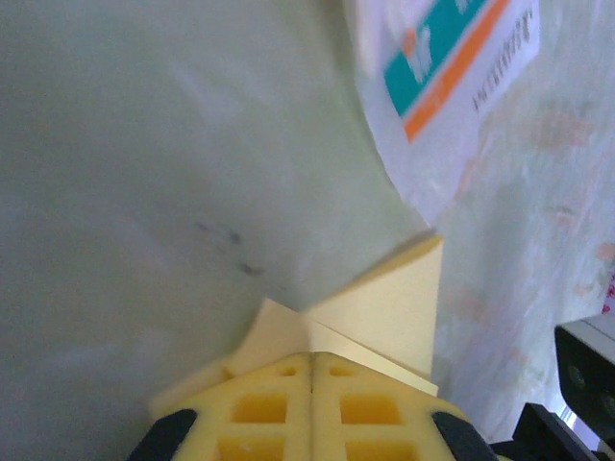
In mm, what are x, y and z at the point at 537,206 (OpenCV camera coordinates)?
(122, -12, 199)

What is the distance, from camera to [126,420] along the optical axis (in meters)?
0.064

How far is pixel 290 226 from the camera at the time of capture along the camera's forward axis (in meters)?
0.080

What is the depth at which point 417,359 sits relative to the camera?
139mm

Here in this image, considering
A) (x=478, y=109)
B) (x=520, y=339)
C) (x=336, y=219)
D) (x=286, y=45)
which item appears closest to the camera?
(x=286, y=45)

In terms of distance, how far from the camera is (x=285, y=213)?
7.8cm

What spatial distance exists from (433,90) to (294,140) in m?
0.045

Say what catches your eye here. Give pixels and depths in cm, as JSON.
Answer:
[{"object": "paper", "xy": [389, 307], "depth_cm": 11.6}, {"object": "small printed packet", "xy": [452, 86], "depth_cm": 10.2}]

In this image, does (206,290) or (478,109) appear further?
(478,109)

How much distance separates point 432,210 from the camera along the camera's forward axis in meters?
0.107

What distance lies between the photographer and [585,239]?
0.316 meters

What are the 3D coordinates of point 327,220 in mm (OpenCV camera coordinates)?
(4, -2, 87)

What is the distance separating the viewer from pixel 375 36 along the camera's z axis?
7.3cm

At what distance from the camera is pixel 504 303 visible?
198 mm

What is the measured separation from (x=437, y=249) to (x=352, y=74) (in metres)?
0.072

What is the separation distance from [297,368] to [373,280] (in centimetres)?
3.6

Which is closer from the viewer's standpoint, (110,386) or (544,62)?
(110,386)

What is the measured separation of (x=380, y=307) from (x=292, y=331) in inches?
1.37
